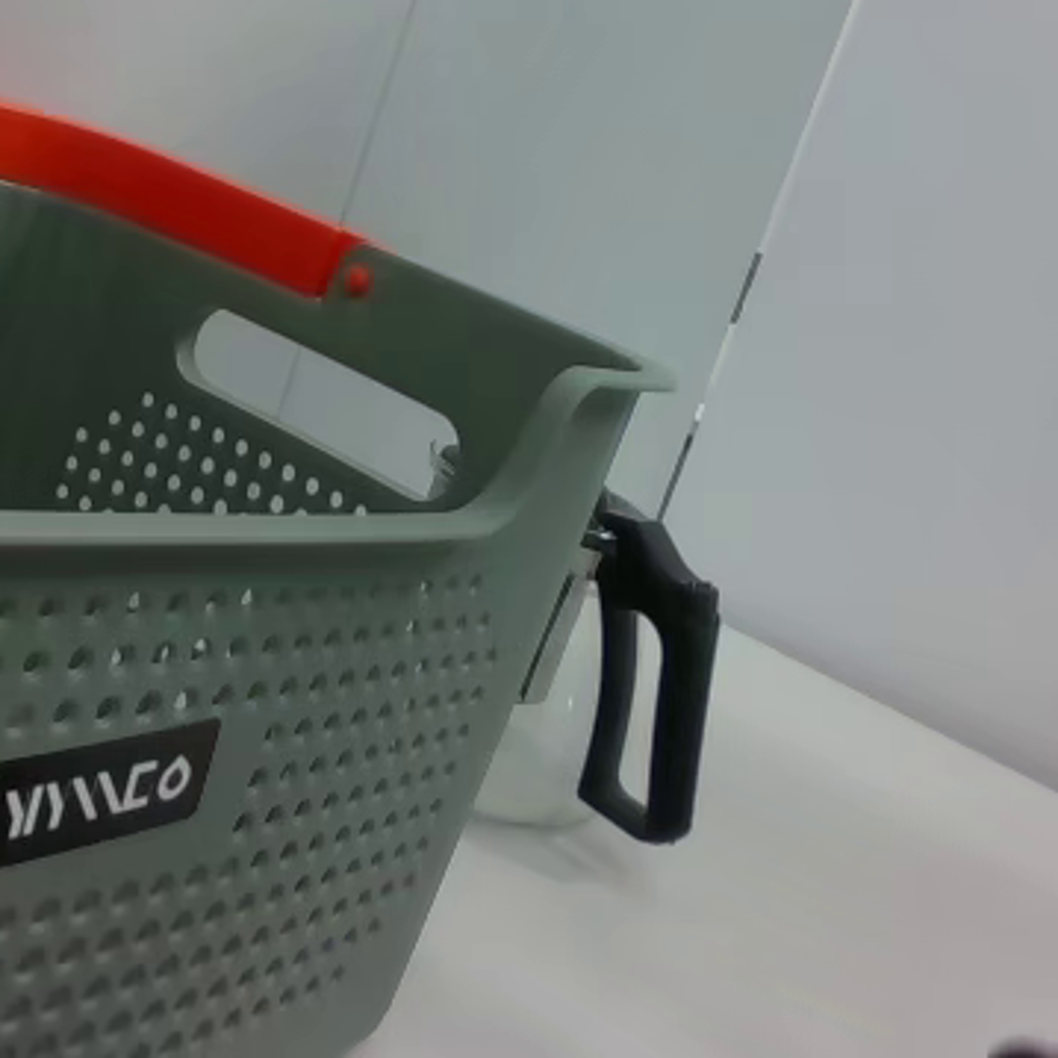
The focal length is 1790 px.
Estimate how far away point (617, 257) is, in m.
0.930
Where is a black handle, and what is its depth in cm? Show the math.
Pixel: (643, 579)
Edges: (639, 838), (662, 526)
Size in the image = √((662 - 639)² + (838 - 526)²) = 313 px
Actual size ≈ 10.9 cm
Depth = focal length × actual size / size in the image = 1790 × 10.9 / 313 = 62.3 cm
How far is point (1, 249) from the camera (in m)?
0.585
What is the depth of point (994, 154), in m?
0.958
